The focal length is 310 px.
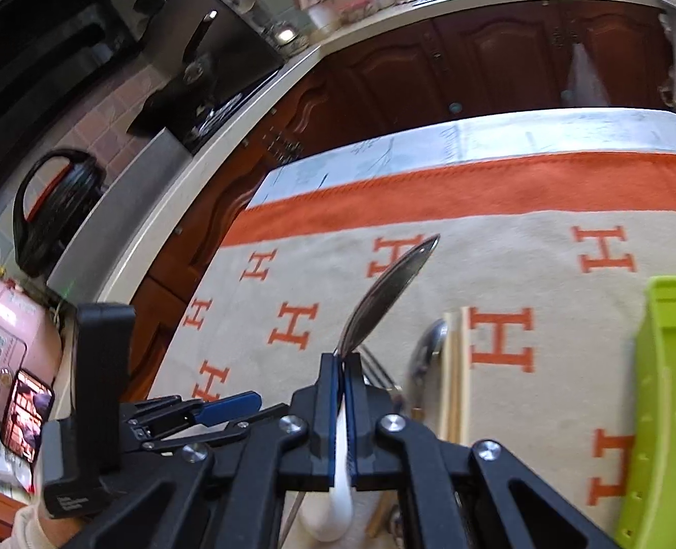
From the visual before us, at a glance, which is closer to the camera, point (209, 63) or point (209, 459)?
point (209, 459)

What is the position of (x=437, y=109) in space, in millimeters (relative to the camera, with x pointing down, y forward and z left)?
(-517, 838, -310)

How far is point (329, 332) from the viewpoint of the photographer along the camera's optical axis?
251mm

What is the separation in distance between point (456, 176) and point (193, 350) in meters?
0.35

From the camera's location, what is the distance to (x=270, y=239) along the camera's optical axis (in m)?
0.38

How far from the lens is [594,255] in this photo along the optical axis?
0.17m

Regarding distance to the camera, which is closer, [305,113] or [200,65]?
[200,65]

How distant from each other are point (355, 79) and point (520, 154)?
0.77m

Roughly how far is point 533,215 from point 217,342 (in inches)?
13.08

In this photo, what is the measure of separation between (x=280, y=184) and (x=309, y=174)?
6.1 centimetres

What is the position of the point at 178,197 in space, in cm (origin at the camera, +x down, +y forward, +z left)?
(-12.7, 45.4, 26.3)

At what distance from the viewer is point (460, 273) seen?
221 millimetres

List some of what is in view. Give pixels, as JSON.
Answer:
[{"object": "green tray", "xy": [663, 337]}]

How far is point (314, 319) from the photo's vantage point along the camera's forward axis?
0.879 feet

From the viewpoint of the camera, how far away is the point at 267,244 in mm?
379

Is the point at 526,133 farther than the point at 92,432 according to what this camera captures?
Yes

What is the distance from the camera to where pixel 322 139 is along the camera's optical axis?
2.615ft

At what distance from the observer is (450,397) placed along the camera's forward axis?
6.72 inches
